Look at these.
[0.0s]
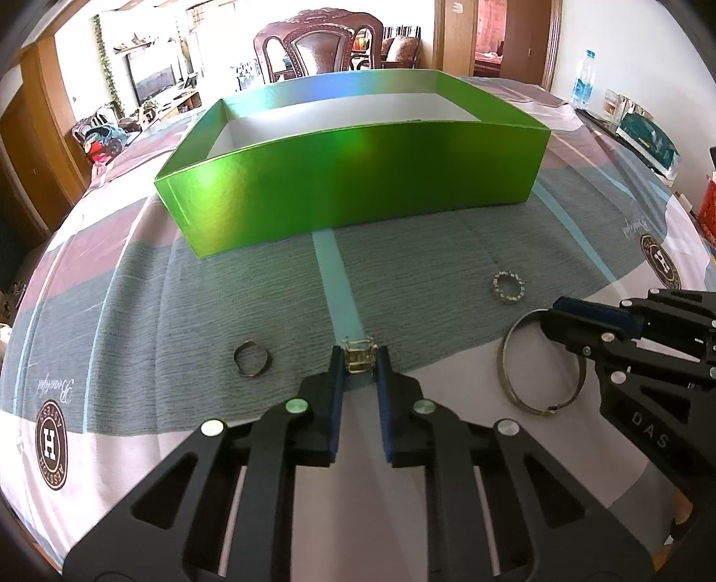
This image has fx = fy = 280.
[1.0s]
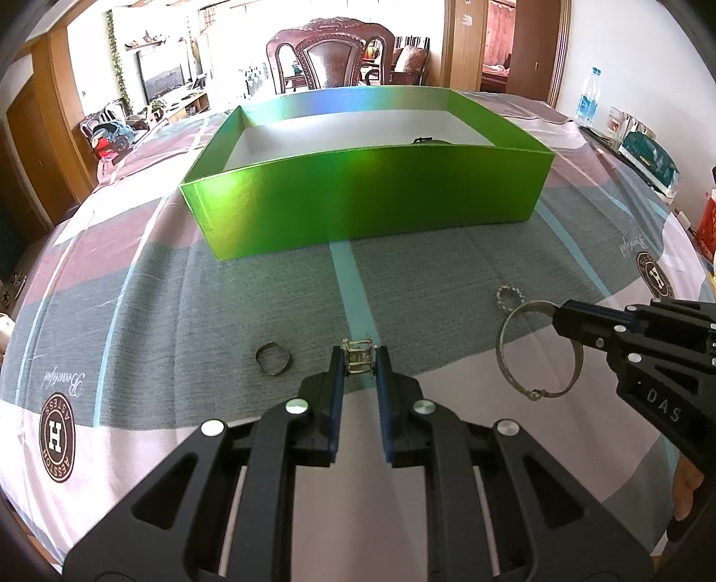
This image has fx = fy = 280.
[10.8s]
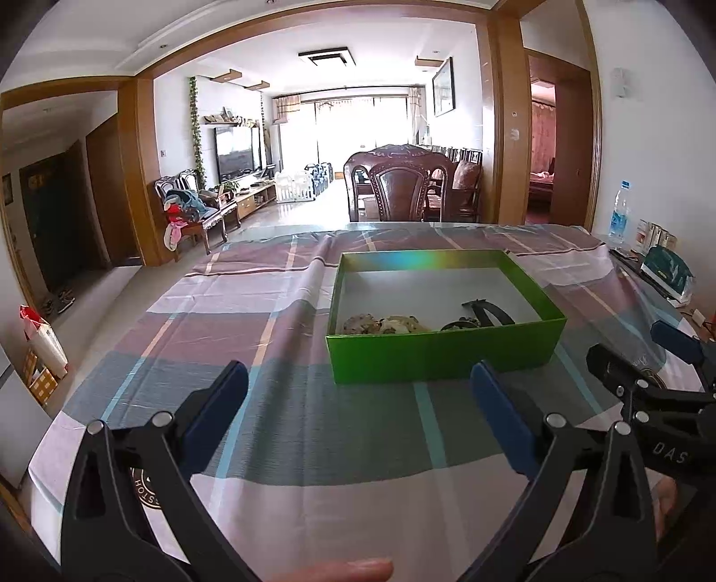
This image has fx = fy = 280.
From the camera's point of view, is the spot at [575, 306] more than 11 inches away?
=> yep
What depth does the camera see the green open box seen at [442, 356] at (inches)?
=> 10.6 inches
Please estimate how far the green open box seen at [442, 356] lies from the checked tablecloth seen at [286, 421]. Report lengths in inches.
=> 6.9 inches
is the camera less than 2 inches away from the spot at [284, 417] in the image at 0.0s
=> nope
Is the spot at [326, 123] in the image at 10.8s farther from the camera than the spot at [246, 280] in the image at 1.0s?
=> yep
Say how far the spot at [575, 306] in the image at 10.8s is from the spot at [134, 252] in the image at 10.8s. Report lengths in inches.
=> 161.1 inches
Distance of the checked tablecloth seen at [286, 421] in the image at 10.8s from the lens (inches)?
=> 9.9 inches
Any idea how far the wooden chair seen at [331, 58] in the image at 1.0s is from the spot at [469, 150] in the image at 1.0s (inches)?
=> 35.8 inches
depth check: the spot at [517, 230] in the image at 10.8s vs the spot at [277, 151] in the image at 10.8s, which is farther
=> the spot at [277, 151] in the image at 10.8s
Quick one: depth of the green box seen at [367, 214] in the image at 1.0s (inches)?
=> 7.3 inches
